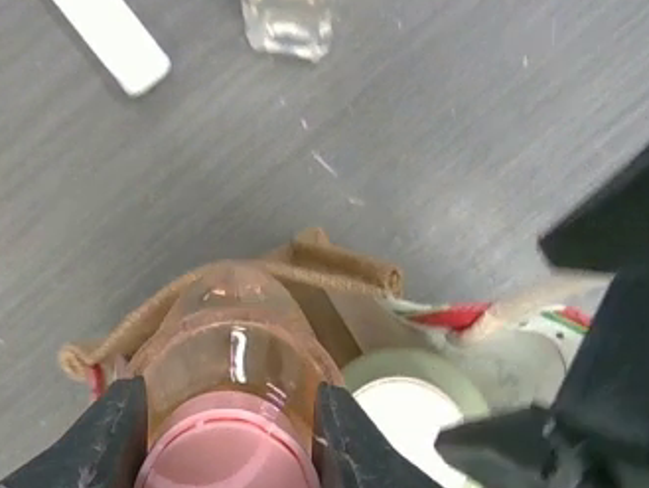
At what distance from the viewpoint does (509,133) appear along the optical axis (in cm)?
44.0

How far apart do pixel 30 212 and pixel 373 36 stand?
0.214m

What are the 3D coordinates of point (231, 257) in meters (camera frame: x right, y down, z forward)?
(-0.052, 0.008, 0.425)

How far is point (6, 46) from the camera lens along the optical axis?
431mm

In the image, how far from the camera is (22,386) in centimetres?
41.1

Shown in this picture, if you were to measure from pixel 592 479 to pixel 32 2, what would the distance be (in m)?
0.419

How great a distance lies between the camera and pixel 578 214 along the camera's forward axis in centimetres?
20.5

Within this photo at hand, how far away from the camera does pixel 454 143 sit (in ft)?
1.438

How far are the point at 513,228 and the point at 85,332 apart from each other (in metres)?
0.241

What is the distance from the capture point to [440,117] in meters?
0.439

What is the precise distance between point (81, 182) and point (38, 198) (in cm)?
2.6

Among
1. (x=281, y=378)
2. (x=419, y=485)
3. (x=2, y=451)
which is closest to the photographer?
(x=419, y=485)

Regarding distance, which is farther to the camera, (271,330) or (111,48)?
(111,48)

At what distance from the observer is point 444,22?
1.460 ft

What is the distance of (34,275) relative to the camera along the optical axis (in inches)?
16.45

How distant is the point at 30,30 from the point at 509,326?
12.20 inches

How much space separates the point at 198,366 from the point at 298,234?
29.0cm

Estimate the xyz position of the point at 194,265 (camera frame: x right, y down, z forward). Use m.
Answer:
(-0.072, 0.012, 0.425)

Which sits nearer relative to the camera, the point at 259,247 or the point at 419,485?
the point at 419,485

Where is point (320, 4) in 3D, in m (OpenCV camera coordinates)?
(-0.003, -0.109, 0.368)

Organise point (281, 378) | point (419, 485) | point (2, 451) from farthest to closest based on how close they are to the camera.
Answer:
point (2, 451) → point (281, 378) → point (419, 485)

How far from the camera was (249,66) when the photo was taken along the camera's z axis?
0.437 metres
